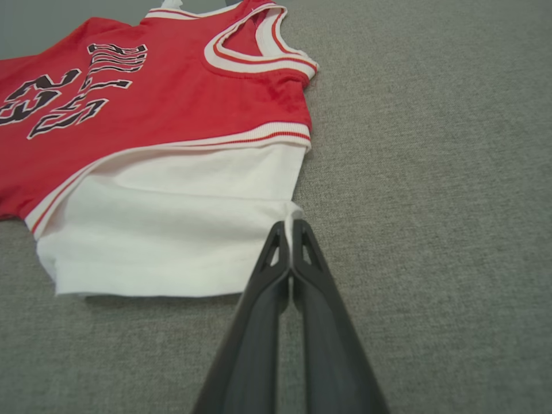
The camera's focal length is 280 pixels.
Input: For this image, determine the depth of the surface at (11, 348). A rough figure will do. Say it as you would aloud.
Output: Thirteen centimetres.
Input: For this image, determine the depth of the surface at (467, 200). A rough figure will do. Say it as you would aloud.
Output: Thirteen centimetres.
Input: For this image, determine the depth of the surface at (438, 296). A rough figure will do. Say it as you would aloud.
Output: Eleven centimetres.
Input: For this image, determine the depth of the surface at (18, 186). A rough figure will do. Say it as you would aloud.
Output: Sixteen centimetres.
